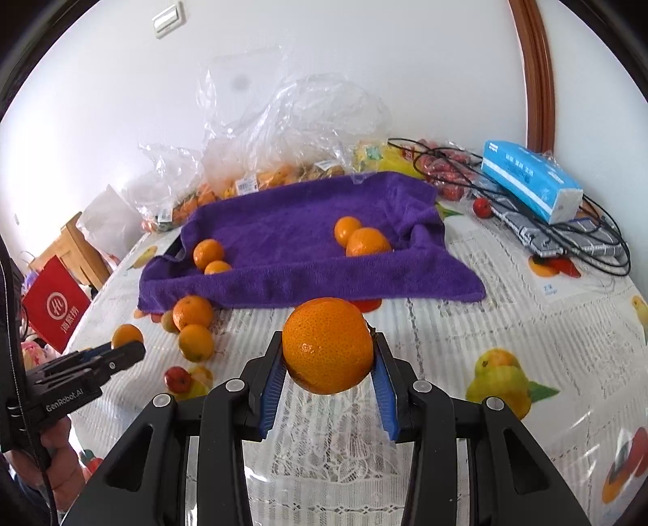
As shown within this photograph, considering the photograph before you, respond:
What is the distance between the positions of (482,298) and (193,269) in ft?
1.093

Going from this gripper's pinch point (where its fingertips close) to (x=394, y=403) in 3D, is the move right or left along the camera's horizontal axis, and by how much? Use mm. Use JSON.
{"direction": "right", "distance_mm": 20}

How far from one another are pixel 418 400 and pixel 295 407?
0.111m

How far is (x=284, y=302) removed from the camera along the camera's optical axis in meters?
0.226

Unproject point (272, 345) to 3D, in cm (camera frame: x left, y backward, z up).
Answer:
(2.4, -10.4, -3.0)

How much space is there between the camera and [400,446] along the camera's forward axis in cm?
12.0

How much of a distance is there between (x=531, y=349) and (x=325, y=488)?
0.175 meters

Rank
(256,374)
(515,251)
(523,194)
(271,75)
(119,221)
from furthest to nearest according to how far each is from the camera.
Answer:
(119,221), (271,75), (523,194), (515,251), (256,374)

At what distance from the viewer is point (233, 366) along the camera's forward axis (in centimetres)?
18.8

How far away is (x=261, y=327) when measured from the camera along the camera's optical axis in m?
0.216

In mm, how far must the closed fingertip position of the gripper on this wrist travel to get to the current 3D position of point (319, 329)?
33

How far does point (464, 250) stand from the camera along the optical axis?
238mm

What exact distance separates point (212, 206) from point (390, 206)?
290 millimetres

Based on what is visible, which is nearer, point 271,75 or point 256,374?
point 256,374

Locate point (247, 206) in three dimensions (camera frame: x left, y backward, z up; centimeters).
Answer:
(13.2, -37.9, 11.2)

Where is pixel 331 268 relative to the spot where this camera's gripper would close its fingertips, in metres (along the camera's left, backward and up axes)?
(-0.001, -0.078, 0.043)

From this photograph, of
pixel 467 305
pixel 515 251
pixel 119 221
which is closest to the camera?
pixel 467 305

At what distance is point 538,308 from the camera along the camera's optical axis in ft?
0.529

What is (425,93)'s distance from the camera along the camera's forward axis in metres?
0.383

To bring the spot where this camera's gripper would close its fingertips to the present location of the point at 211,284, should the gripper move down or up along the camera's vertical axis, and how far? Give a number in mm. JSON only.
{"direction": "up", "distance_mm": 28}

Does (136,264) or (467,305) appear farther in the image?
(136,264)

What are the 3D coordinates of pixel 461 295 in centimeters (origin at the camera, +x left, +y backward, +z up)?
(-11.2, -19.1, -1.7)

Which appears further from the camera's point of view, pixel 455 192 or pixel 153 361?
pixel 455 192

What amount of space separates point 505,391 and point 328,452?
124 millimetres

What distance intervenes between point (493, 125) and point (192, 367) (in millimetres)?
683

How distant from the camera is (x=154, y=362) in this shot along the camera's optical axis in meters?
0.200

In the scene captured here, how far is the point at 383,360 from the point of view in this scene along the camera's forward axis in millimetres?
93
